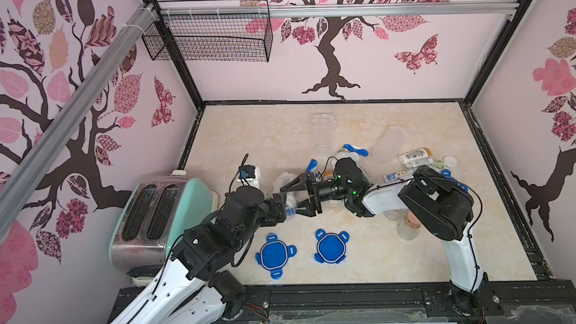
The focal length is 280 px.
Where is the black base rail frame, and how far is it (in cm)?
(488, 314), 74.0 cm
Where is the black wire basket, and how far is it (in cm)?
(239, 37), 81.8 cm
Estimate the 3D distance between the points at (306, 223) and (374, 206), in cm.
28.9
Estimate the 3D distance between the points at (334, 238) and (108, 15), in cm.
88.1
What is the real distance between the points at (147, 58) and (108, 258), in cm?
55.5
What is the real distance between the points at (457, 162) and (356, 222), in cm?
43.4
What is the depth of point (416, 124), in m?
1.161
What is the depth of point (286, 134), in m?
1.133
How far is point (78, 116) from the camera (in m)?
0.616
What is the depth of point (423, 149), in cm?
105.4
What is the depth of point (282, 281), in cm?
79.6
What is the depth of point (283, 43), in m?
1.071
